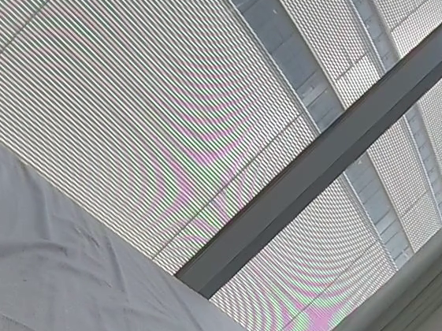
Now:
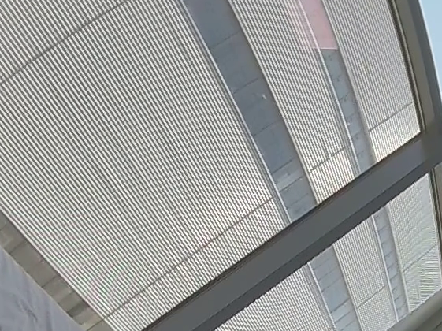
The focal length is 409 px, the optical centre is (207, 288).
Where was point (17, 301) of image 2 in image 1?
[75, 227]
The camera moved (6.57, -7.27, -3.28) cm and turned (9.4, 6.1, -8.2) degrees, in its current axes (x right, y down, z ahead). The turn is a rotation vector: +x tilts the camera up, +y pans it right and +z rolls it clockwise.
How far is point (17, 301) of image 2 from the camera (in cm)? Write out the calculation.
In image 1: (75, 227)
Lens distortion: too large to triangulate
Estimated depth ~ 93.5 cm
